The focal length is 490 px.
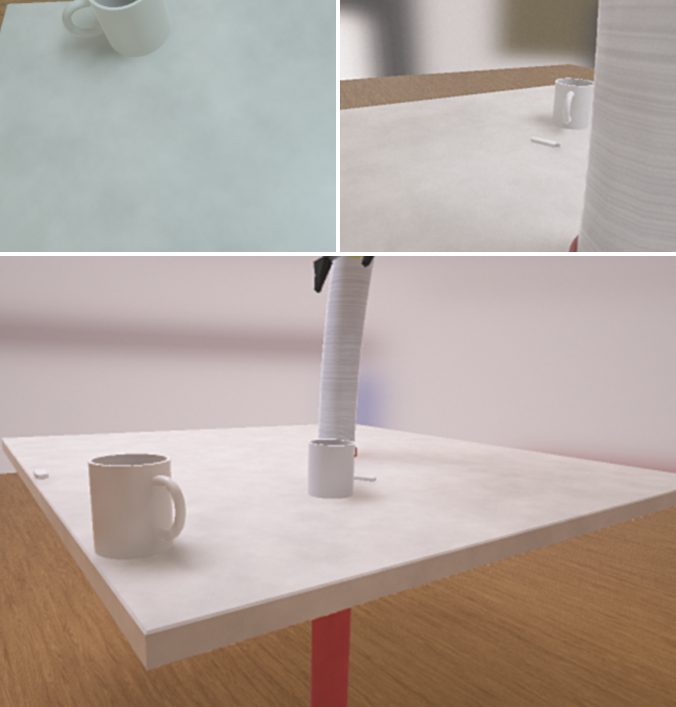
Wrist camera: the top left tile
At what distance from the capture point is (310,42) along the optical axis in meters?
0.51

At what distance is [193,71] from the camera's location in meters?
0.52

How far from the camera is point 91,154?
50.1 cm

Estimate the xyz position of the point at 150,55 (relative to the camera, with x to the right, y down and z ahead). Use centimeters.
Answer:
(-2.0, -7.8, 53.6)

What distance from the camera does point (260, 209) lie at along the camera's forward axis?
0.45 meters

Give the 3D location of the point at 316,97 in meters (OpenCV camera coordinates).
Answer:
(0.142, -0.028, 0.487)

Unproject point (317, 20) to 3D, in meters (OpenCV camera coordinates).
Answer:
(0.153, -0.109, 0.519)

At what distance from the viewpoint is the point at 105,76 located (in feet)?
1.75

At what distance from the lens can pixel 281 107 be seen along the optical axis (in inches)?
19.24

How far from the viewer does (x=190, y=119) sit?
49.9 centimetres

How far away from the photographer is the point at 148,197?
1.554 feet

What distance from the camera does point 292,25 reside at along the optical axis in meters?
0.52
